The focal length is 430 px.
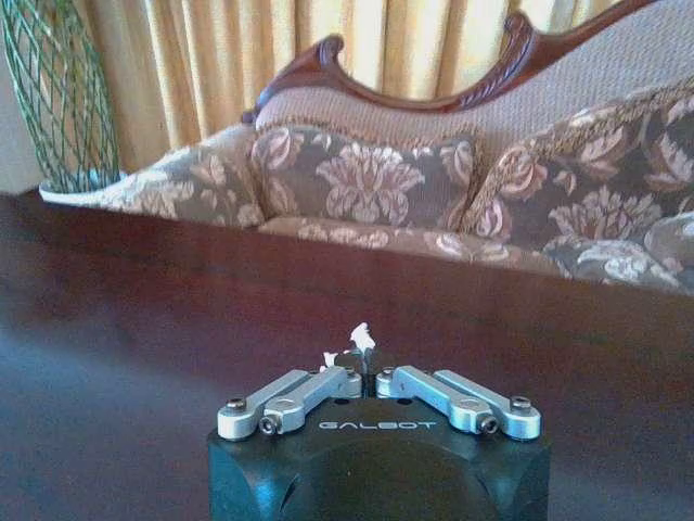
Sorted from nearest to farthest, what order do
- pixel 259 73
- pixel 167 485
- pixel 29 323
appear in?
pixel 167 485 → pixel 29 323 → pixel 259 73

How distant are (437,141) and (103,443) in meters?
1.228

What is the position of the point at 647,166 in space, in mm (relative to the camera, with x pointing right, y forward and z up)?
(765, 1048, 239)

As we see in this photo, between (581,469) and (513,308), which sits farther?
(513,308)

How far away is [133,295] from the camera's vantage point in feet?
0.988

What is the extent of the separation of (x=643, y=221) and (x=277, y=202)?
3.307ft

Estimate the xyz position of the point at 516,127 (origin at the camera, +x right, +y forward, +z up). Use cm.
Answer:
(53.2, 128.3, 41.0)

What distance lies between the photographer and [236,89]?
83.13 inches

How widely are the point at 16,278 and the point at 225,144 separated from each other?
1.111 meters

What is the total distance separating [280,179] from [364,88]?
1.498ft

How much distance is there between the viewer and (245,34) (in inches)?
76.80

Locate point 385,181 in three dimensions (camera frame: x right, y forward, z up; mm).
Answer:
(130, 1260, 239)

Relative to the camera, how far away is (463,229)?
1.253 metres

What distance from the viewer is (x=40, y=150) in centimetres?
160.7

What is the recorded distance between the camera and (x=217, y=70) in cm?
206.5

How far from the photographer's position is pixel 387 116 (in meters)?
1.402

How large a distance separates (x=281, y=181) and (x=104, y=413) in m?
1.133

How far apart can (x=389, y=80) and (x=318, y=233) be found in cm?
104.2

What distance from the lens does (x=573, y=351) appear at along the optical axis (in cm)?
25.4

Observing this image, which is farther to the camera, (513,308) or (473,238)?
(473,238)

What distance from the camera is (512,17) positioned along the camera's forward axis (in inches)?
49.03

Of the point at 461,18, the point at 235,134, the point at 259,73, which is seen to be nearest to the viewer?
the point at 235,134
